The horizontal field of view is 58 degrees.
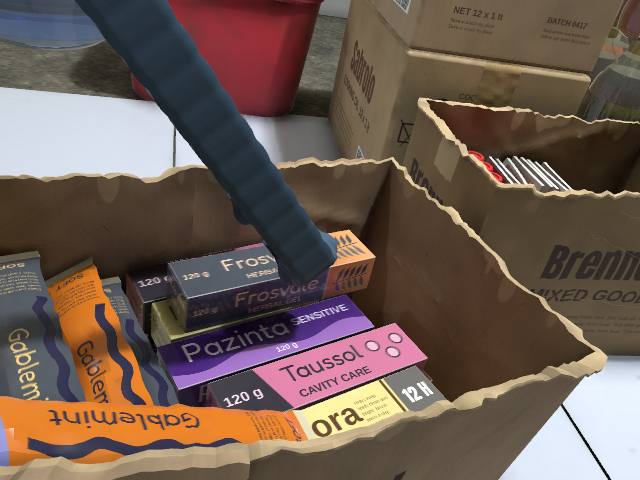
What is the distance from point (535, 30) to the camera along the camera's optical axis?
712 millimetres

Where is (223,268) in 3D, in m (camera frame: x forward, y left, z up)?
(0.457, 0.076, -0.022)

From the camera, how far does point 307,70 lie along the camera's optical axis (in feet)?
4.440

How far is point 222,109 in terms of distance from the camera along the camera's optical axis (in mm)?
313

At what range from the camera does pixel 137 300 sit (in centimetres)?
47.4

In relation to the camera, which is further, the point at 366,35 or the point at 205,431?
the point at 366,35

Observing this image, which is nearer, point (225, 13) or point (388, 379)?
point (388, 379)

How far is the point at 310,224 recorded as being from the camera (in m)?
0.392

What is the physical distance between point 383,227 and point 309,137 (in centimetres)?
47.0

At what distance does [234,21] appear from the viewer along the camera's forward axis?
3.147 feet

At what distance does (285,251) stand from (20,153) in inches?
23.76

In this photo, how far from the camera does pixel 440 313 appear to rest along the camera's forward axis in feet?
1.780

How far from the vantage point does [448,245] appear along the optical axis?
1.742 feet

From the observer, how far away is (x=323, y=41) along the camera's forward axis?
1.575 m

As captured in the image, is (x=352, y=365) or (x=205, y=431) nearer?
(x=205, y=431)

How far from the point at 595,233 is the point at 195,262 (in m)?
0.387

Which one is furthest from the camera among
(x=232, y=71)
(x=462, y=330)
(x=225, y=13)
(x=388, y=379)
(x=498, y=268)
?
(x=232, y=71)

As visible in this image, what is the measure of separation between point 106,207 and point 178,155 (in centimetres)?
46.9

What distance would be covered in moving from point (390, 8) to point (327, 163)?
335mm

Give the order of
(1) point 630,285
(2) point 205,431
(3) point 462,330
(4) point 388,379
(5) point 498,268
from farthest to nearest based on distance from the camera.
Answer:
(1) point 630,285 > (3) point 462,330 > (5) point 498,268 > (4) point 388,379 > (2) point 205,431

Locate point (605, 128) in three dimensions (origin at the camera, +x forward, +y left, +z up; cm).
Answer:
(74.7, -36.8, 14.4)

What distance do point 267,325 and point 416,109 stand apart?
15.81 inches

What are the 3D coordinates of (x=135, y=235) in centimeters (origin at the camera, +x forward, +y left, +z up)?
(48.0, 15.3, 0.4)
